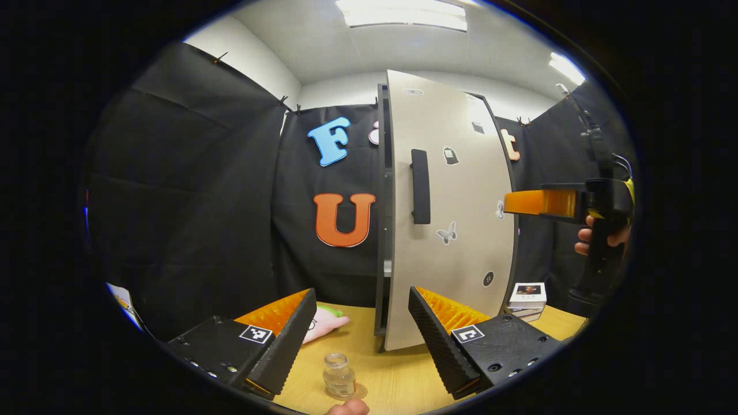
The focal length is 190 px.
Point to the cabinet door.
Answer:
[450, 219]

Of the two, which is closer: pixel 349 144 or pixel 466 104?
pixel 466 104

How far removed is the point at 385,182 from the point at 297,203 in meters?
0.618

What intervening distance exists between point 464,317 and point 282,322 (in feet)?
0.357

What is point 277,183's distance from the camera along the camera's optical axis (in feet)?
2.977

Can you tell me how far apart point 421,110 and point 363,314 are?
873mm

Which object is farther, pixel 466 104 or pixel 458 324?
pixel 466 104

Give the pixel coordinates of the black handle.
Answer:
[421,185]

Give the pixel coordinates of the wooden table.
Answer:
(398, 380)

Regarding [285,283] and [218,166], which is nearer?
[218,166]

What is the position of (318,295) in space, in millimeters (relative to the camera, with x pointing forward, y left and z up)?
(831, 250, -502)

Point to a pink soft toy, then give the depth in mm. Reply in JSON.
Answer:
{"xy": [324, 323], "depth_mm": 478}

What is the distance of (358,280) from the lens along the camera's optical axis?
0.807 m

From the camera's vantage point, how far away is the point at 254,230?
76.1cm

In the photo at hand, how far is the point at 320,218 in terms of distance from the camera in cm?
87.8

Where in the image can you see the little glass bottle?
(338,376)

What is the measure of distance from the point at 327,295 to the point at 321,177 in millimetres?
689

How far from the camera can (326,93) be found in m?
1.460

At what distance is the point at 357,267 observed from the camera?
0.816 m

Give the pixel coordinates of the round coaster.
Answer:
[361,389]

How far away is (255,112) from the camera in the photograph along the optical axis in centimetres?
72.3

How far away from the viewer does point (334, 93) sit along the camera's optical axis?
144.7 cm

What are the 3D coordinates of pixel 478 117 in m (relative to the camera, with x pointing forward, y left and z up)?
(0.389, -0.312, 0.294)
